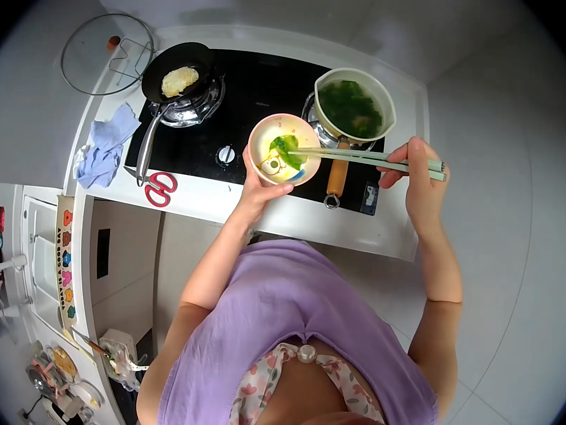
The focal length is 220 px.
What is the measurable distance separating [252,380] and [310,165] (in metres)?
0.313

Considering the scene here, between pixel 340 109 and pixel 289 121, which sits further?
pixel 340 109

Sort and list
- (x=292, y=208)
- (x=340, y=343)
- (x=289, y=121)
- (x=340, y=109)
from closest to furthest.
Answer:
(x=340, y=343)
(x=289, y=121)
(x=340, y=109)
(x=292, y=208)

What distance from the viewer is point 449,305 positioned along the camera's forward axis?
0.255 meters

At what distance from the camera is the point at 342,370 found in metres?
0.148

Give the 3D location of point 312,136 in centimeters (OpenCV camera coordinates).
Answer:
(4.8, -12.4, 34.1)

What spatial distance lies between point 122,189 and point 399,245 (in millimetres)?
812

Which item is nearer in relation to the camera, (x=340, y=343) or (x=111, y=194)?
(x=340, y=343)

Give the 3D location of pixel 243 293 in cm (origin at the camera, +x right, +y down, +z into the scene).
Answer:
(-5.6, 11.2, 28.5)

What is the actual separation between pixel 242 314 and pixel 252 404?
125 mm

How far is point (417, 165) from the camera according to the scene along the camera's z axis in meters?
0.186

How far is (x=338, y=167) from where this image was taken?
1.287 feet

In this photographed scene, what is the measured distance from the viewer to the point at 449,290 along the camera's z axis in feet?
0.846

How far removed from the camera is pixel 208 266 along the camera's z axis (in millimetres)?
355

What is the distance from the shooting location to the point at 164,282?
3.984ft

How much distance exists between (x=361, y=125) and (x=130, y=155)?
616 mm

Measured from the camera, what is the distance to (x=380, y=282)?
2.318 feet

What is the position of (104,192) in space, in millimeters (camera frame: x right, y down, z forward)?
(-530, -72, 485)

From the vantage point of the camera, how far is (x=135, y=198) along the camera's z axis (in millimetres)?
501

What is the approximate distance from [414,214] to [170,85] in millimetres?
603

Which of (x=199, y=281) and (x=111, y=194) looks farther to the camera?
(x=111, y=194)

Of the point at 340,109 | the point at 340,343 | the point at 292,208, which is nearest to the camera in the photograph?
the point at 340,343

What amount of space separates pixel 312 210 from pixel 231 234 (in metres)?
0.258
